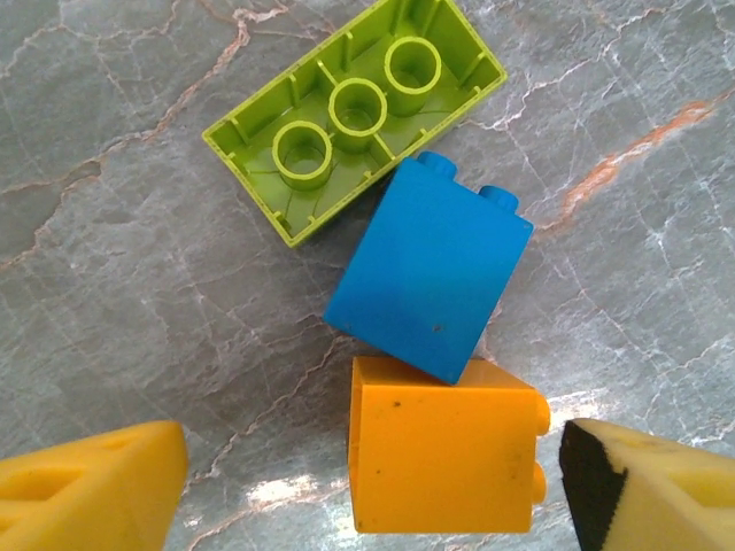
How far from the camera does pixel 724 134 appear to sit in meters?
0.13

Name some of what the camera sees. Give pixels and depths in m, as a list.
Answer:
- lime brick (356,115): 0.118 m
- blue brick (431,281): 0.094 m
- orange brick (442,459): 0.094 m

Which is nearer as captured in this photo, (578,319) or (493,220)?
(493,220)

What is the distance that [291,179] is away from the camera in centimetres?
10.3

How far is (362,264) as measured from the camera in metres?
0.09

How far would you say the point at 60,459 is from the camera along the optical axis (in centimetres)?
7.5

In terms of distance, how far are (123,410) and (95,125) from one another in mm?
76

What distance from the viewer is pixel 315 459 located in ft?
0.41

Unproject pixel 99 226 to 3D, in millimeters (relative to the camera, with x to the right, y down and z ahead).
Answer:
(-69, -13, 119)

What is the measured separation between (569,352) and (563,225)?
0.120 feet

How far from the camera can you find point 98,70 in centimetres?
11.8

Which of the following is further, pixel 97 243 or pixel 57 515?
pixel 97 243

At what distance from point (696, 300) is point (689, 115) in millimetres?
54

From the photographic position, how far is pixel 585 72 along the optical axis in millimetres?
128

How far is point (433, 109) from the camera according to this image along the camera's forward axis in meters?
0.12

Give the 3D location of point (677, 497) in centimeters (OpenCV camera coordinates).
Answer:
(4.3, 3.0, 6.0)

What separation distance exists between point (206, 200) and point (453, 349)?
0.07m
